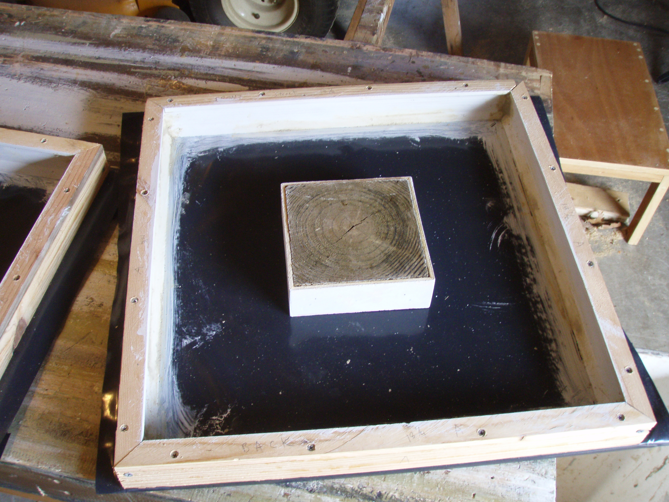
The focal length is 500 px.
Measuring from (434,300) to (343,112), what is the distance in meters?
0.49

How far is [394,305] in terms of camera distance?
2.95 feet

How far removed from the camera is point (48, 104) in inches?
49.5

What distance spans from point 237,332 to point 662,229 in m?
1.90

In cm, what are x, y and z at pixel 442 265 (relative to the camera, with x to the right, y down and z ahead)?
(21, 3, 98)

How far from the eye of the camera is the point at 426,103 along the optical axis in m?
1.14

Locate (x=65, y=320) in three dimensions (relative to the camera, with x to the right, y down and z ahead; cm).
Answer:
(-51, 13, 95)

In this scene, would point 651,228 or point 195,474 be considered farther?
point 651,228

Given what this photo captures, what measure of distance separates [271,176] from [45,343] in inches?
21.4

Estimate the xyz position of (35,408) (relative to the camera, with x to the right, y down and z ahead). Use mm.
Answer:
(-513, 270, 859)

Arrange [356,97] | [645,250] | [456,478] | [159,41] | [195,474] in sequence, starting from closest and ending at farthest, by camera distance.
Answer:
[195,474] → [456,478] → [356,97] → [159,41] → [645,250]

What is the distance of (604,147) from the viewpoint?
64.8 inches

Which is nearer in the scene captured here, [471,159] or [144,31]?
[471,159]

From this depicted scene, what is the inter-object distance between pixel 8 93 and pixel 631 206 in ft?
7.30

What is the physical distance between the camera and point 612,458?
142 cm

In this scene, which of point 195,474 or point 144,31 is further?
point 144,31

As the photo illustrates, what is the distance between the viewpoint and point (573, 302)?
2.85 feet

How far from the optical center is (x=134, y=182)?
108cm

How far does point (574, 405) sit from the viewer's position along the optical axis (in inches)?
31.5

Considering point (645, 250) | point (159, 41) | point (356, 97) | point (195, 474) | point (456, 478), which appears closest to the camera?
point (195, 474)

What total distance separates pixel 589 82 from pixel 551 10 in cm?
130

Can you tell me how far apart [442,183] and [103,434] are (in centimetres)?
80

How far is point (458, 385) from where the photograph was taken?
0.82 metres
